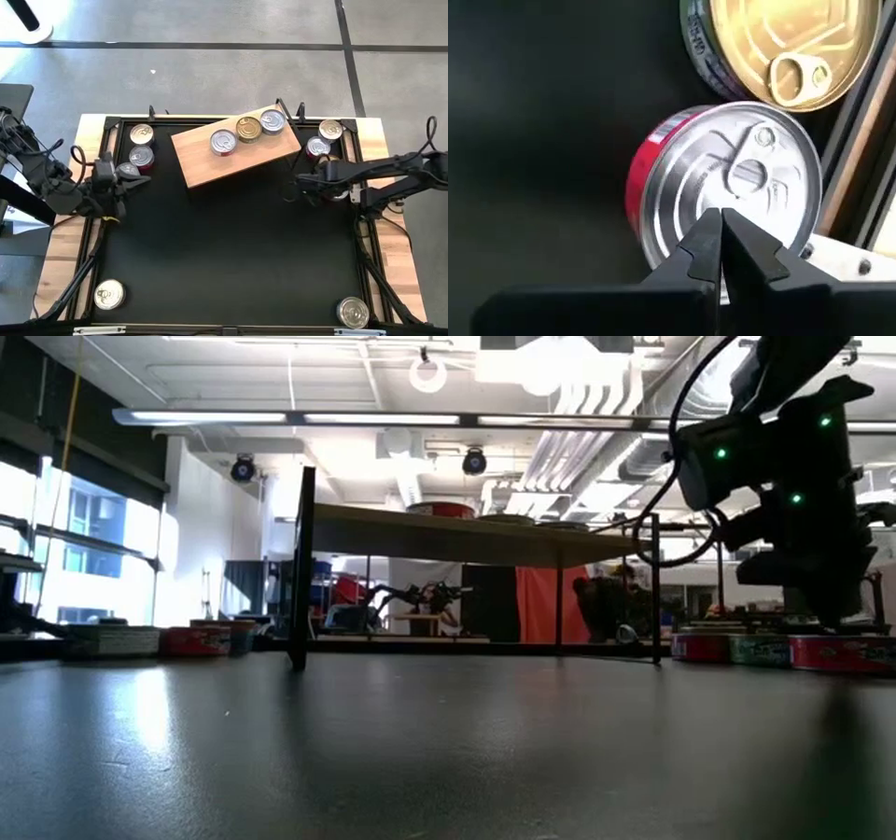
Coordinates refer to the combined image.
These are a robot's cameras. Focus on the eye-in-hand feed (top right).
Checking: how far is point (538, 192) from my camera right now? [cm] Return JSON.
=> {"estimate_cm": 13.1}
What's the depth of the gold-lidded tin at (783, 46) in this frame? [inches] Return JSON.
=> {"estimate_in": 4.9}
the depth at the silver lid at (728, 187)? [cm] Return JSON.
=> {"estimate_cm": 11.5}
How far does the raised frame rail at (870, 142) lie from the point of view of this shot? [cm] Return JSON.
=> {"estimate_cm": 18.9}
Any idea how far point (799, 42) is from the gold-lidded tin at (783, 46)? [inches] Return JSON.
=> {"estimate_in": 0.4}
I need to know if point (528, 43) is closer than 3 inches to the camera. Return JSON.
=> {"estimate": false}
